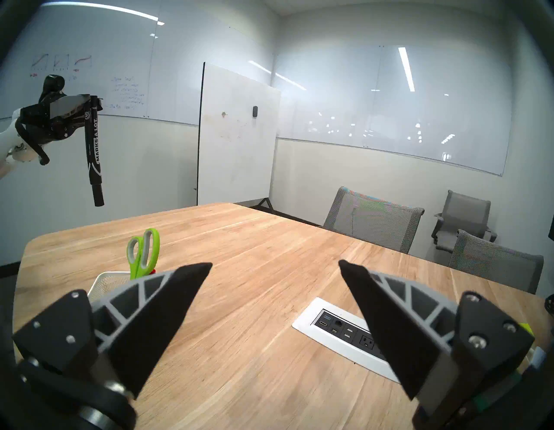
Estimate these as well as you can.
Relative to the surface at (389, 262), the surface at (443, 126) is further back by 3.8 ft.
Between the surface at (279, 377) and the surface at (179, 37), the one closer to the camera is the surface at (279, 377).
Measured point to point, the surface at (377, 87) and the surface at (179, 37) are 7.1 ft apart.
The straight-line distance between the surface at (443, 126) and the surface at (279, 377) is 8.5 ft.
The surface at (369, 56) and the surface at (252, 30) are 4.9 ft apart.
From where the picture was taken, the surface at (369, 56) is about 7.1 ft away.
In camera coordinates, the surface at (377, 87) has a depth of 7.2 ft.
